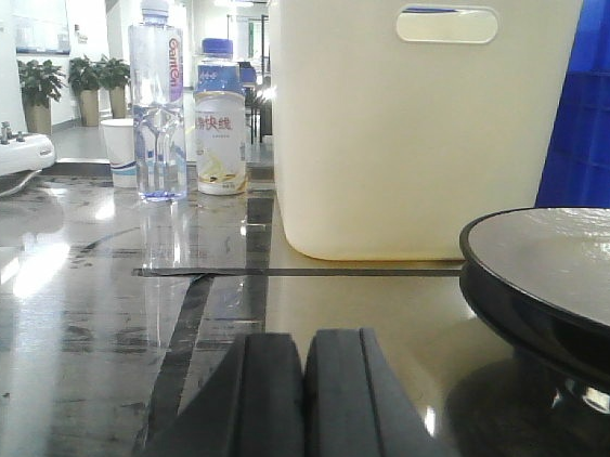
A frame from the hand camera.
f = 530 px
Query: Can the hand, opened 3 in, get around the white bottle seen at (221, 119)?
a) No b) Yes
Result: b
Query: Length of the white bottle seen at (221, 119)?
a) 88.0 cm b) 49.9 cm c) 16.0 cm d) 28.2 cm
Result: c
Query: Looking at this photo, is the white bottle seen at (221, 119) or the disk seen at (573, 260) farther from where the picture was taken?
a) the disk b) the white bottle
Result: b
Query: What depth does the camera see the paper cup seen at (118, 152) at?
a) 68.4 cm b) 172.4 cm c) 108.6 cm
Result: a
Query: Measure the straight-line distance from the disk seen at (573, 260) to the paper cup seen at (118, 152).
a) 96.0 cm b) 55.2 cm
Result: b
